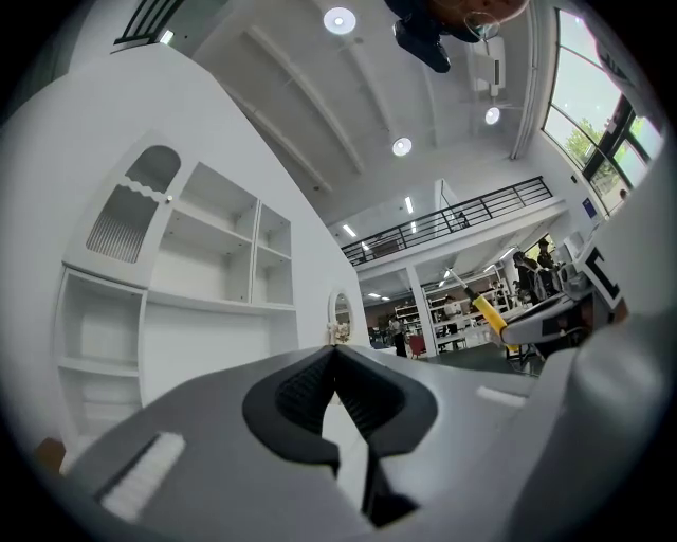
1. Say whether point (455, 158) is located less than 900cm from the camera that shot this. Yes or no?
yes
2. Estimate how far point (353, 201) lies from point (405, 295) in the physical scene.
424cm
3. Could you work out the distance between point (446, 344) and point (455, 158)?
615cm
